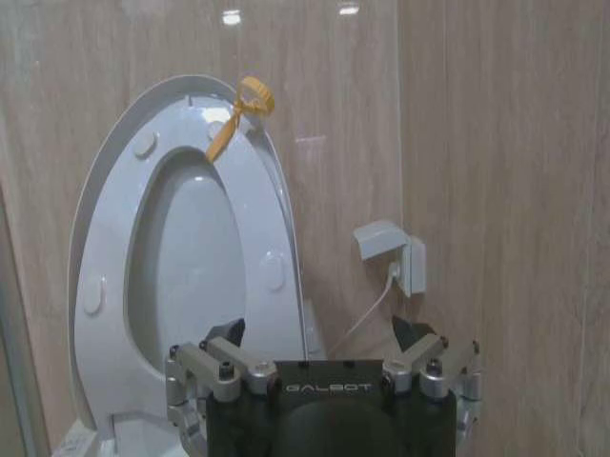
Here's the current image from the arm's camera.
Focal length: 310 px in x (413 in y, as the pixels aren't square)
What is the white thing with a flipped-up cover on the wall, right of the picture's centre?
It's a wall socket with a cable plugged into it.
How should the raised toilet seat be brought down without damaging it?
Hold it by its upper edge and lower it slowly, rather than letting it slam.
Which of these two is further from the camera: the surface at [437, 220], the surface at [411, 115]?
The surface at [411, 115].
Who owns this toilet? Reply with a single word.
Unknown
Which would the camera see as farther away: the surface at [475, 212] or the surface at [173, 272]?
The surface at [173, 272].
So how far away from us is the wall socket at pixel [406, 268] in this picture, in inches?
Approximately 26.3 in.
